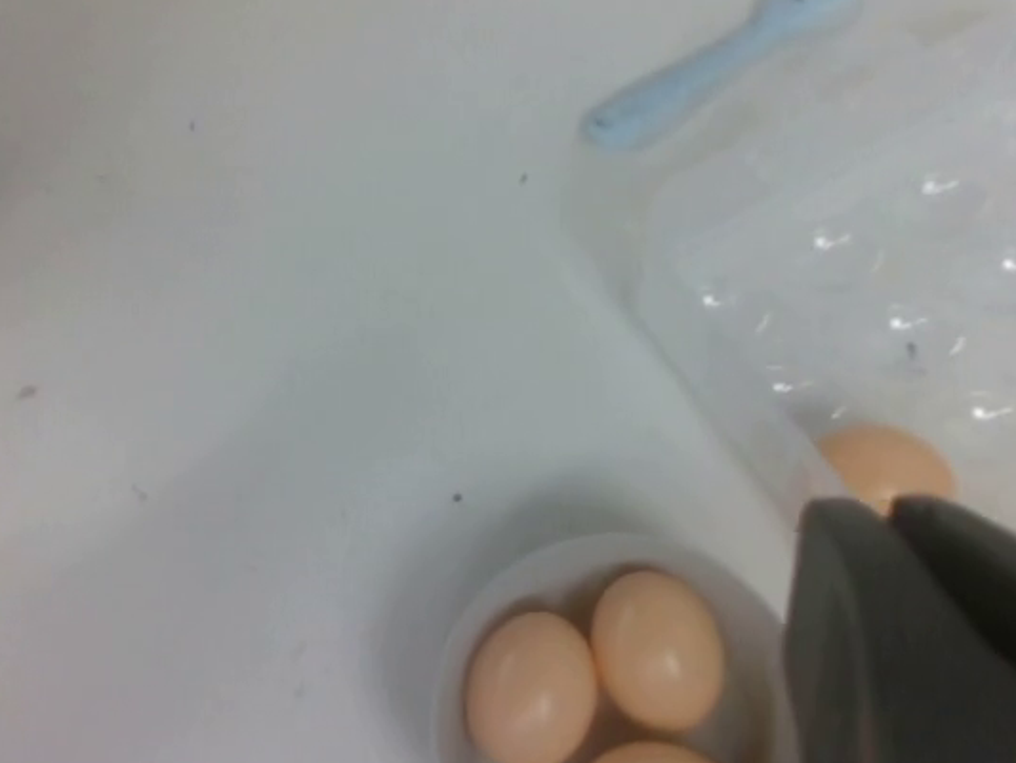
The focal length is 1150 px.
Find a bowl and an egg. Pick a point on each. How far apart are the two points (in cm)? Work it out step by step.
Bowl: at (746, 735), depth ≈ 38.3 cm
Egg: at (658, 643), depth ≈ 37.4 cm
Offset in the image plane ≈ 4.4 cm
Depth offset = 38.3 − 37.4 = 0.9 cm
Total distance = √(offset in the image plane² + depth offset²) = √(4.4² + 0.9²) = 4.5 cm
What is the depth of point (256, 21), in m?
0.635
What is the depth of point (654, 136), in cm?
55.1
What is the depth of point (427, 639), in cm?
43.3
